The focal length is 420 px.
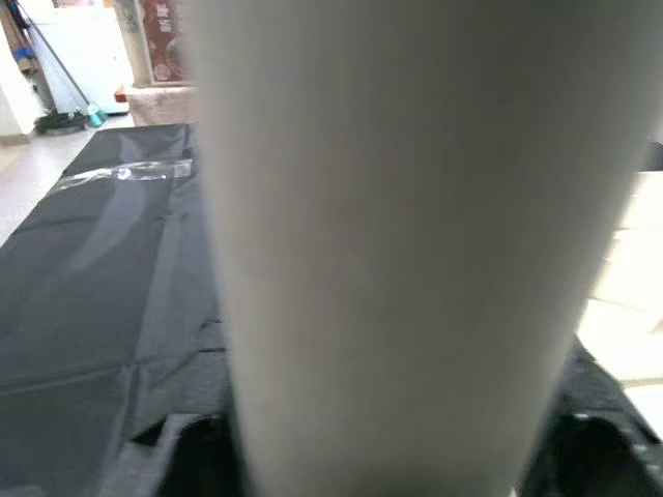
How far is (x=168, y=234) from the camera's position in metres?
0.372

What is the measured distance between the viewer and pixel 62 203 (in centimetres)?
43.7

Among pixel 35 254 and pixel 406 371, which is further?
pixel 35 254

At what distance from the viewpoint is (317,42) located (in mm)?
39

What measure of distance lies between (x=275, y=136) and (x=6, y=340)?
0.313m

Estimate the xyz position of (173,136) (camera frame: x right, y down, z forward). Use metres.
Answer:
(-0.237, -0.163, 0.615)

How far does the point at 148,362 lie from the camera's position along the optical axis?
0.811 ft

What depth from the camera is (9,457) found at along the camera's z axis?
0.201 m

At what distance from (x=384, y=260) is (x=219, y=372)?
0.118 feet

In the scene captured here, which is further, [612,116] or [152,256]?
[152,256]

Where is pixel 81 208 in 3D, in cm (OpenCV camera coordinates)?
(-25.9, -3.9, 42.5)

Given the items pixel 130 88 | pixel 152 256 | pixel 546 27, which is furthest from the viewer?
pixel 130 88

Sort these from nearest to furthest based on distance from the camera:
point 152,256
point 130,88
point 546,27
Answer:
point 546,27, point 152,256, point 130,88

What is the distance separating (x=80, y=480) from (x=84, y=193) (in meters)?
0.352

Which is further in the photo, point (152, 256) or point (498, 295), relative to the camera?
point (152, 256)

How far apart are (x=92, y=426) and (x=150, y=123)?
94.3 centimetres

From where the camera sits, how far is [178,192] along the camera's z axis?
1.471 feet

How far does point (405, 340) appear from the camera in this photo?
0.051 metres

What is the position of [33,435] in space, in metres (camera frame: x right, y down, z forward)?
(-0.152, 0.096, 0.210)

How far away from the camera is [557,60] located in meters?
0.038

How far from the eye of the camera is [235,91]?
0.044 m
